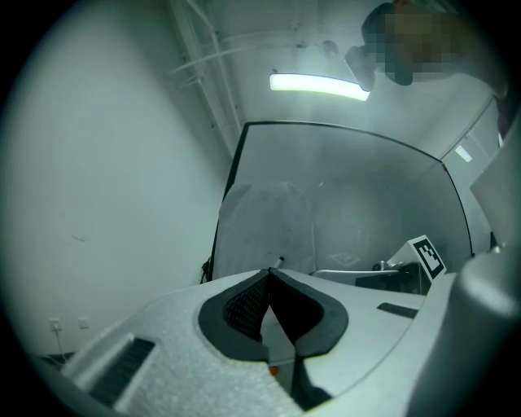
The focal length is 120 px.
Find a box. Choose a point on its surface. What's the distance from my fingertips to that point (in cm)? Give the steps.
Where the fingertips would meet: at (271, 265), depth ≈ 11.0 cm
Box: at (269, 223), depth ≈ 26.2 cm
Forward = object depth − fingertip depth = 26.2 − 11.0 = 15.2 cm
Right of the fingertips ≈ 0.5 cm
Down from the fingertips ≈ -2.1 cm
Distance = √(forward² + right² + down²) = √(15.2² + 0.5² + (-2.1)²) = 15.4 cm
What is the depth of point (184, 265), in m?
1.45
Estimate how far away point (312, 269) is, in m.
0.22
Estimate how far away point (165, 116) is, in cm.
104.6
